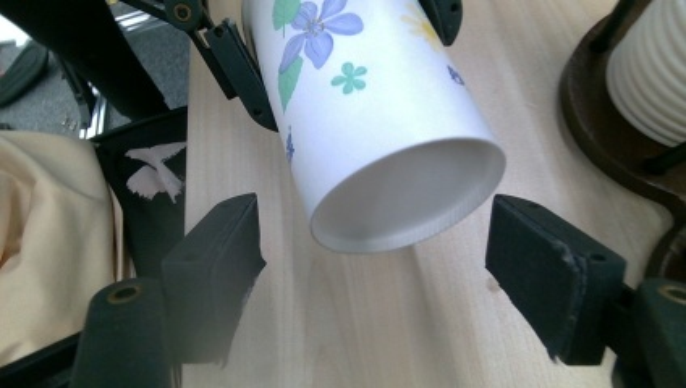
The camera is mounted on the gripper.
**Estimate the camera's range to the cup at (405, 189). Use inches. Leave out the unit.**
4.0

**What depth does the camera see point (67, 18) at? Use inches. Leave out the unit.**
12.7

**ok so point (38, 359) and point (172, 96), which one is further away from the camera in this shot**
point (172, 96)

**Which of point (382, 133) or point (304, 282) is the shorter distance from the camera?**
point (382, 133)

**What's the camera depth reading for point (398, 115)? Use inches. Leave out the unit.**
3.0

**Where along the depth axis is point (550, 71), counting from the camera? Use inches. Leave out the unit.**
7.1

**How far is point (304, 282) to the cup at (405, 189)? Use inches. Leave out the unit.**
3.6

